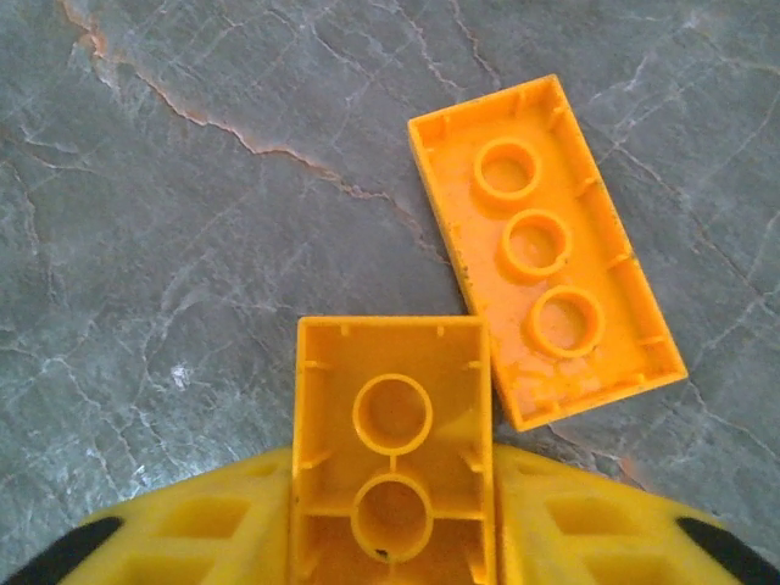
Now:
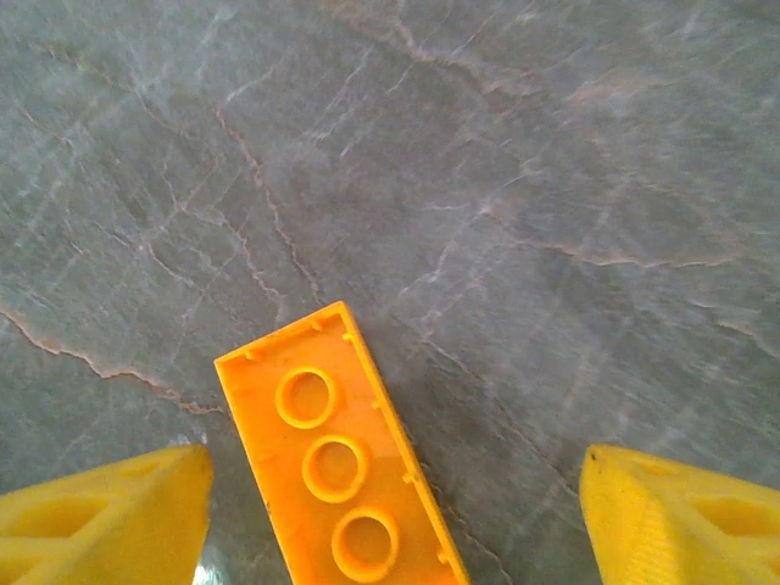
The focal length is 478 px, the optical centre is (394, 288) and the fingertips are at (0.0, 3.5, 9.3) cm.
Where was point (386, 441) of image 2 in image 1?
[596, 221]
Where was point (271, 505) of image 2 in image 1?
[468, 272]
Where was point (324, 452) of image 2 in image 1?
[524, 228]
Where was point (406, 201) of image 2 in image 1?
[603, 7]
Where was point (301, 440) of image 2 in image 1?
[501, 212]
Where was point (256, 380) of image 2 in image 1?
[452, 146]
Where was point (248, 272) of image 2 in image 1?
[422, 62]
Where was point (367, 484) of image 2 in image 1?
[572, 262]
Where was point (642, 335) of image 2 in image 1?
out of view
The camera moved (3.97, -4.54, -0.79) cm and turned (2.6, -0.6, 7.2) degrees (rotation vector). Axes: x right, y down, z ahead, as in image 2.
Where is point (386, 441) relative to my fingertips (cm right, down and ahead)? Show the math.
In image 1: (596, 221)
Lens distortion: small
With the camera's turn undone = (596, 221) rotated by (-2.6, 0.6, -7.2) degrees = (592, 218)
Disparity in y = 218 - 441 = -223 px
Pixels from centre = 218 - 288 = -70 px
Depth = (focal length × move down - pixels from centre × move ahead) / disparity = (478 × (-4.54) - (-70) × (-0.79)) / (-223) = (-2170.12 - 55.3) / (-223) = -2225.42 / (-223) = 10.0 cm
Right of the camera = (x - centre x) × depth / focal length = (386 - 394) × 10.0 / 478 = -0.2 cm
Down from the camera = (y - centre y) × depth / focal length = (441 - 288) × 10.0 / 478 = 3.2 cm
From the fingertips = (right, down, depth) - fingertips = (-0.2, 3.2, 10.0) - (0.0, 3.5, 9.3) = (-0.2, -0.3, 0.7) cm
Between the fingers? maybe
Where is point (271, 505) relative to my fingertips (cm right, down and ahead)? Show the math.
In image 1: (468, 272)
Lens distortion: small
With the camera's turn undone = (468, 272) rotated by (-2.6, 0.6, -7.2) degrees = (472, 284)
Disparity in y = 284 - 505 = -221 px
Pixels from centre = 284 - 288 = -4 px
Depth = (focal length × move down - pixels from centre × move ahead) / disparity = (478 × (-4.54) - (-4) × (-0.79)) / (-221) = (-2170.12 - 3.16) / (-221) = -2173.28 / (-221) = 9.8 cm
Right of the camera = (x - centre x) × depth / focal length = (271 - 394) × 9.8 / 478 = -2.5 cm
Down from the camera = (y - centre y) × depth / focal length = (505 - 288) × 9.8 / 478 = 4.4 cm
From the fingertips = (right, down, depth) - fingertips = (-2.5, 4.4, 9.8) - (0.0, 3.5, 9.3) = (-2.5, 0.9, 0.5) cm
Between the fingers? maybe
